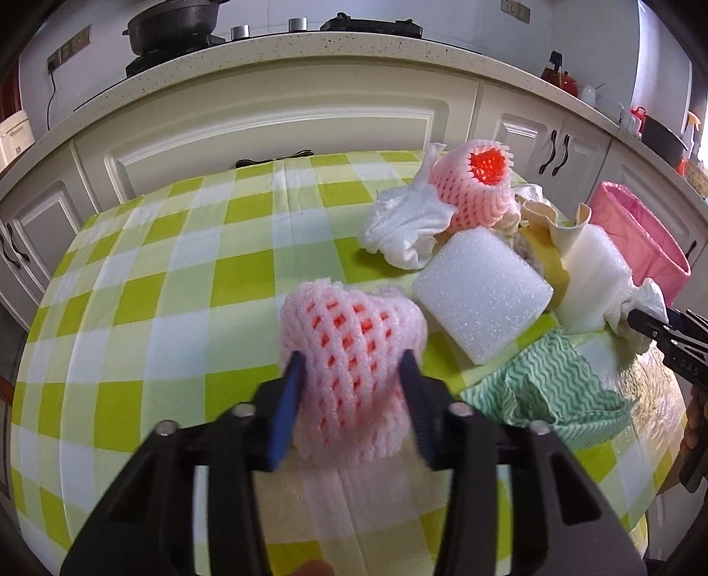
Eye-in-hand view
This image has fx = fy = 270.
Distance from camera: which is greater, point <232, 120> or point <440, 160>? point <232, 120>
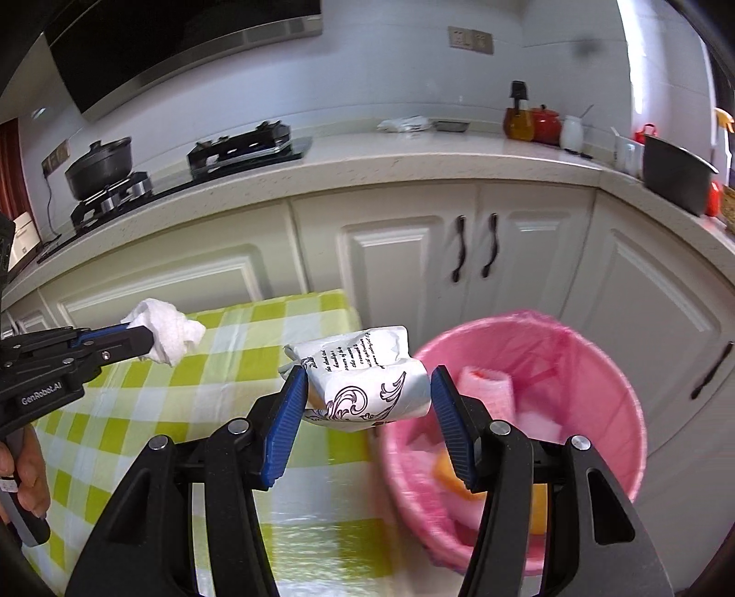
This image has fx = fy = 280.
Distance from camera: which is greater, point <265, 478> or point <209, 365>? point <209, 365>
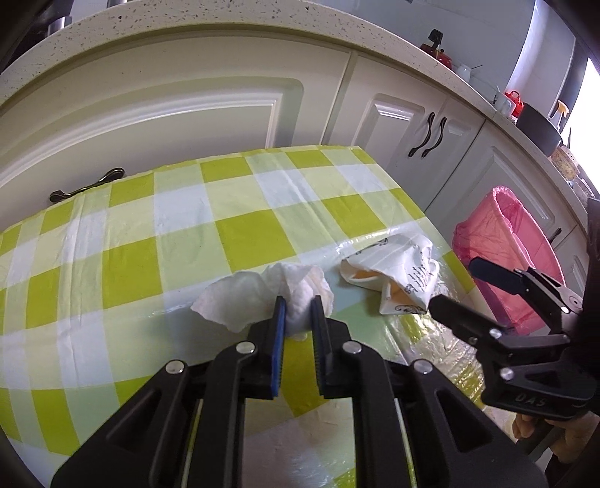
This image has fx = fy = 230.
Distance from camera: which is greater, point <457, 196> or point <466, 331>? point <457, 196>
